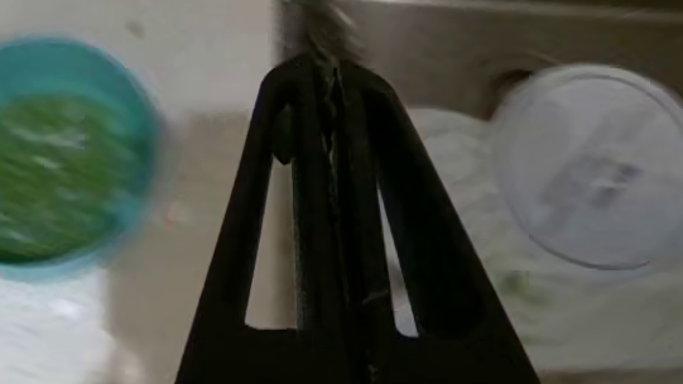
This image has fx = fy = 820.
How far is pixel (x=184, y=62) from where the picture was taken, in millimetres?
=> 434 millimetres.
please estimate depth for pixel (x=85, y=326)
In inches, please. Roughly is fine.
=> 15 inches.
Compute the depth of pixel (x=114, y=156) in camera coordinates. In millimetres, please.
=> 396 millimetres.
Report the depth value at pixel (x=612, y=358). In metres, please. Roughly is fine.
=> 0.66 metres.
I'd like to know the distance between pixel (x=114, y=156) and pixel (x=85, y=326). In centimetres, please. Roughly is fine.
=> 8 centimetres.
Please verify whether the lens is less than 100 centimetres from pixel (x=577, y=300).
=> Yes.
